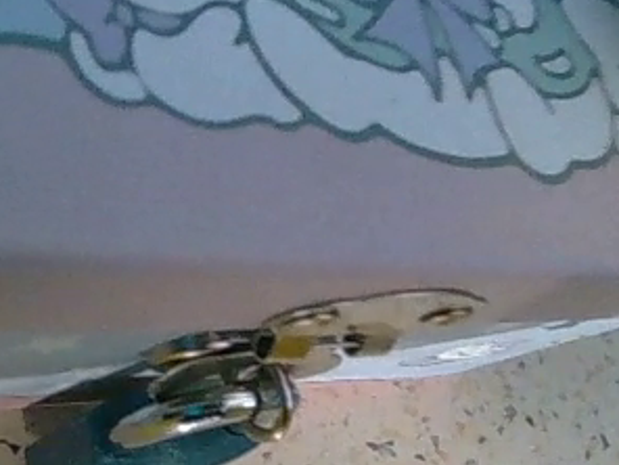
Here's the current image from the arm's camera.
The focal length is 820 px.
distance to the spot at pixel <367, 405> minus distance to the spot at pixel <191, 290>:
97 millimetres.
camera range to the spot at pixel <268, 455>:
136 millimetres.
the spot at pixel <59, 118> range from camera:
47 millimetres.
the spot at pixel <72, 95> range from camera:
48 millimetres.
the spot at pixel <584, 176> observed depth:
79 millimetres.
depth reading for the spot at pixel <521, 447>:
173 millimetres.
